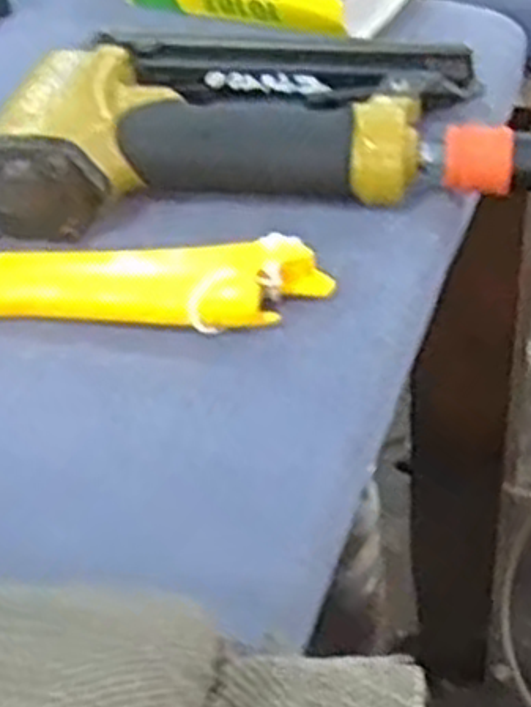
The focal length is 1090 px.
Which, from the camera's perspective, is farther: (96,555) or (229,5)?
(229,5)

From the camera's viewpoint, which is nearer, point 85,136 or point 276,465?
point 276,465

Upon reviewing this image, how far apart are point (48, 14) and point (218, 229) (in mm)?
222

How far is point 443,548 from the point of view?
1.08 m

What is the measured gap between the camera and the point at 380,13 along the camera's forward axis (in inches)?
23.17

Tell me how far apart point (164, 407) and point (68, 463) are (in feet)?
0.12

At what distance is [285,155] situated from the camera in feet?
1.48

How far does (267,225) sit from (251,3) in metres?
0.17

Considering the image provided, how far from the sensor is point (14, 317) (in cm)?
41.8

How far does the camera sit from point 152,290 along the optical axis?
0.41 metres

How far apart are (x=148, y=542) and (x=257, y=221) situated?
0.524ft

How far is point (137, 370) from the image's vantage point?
393mm

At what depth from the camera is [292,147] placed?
0.45 metres

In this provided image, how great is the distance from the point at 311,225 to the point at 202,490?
13.5 centimetres

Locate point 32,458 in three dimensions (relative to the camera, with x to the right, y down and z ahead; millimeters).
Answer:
(-76, 34, 371)

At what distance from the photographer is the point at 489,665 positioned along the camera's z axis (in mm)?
1110

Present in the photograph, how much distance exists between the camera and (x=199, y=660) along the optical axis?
0.26 metres

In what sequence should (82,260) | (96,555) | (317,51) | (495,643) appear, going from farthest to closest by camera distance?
(495,643) > (317,51) > (82,260) > (96,555)

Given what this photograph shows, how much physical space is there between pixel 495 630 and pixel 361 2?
71.6cm

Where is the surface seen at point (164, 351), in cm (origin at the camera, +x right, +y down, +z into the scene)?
(-3.5, -0.1, 39.6)

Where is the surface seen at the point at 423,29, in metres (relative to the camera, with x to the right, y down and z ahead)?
(0.088, -0.183, 0.599)

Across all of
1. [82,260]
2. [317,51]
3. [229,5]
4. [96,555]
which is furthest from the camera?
[229,5]

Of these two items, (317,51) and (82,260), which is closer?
(82,260)
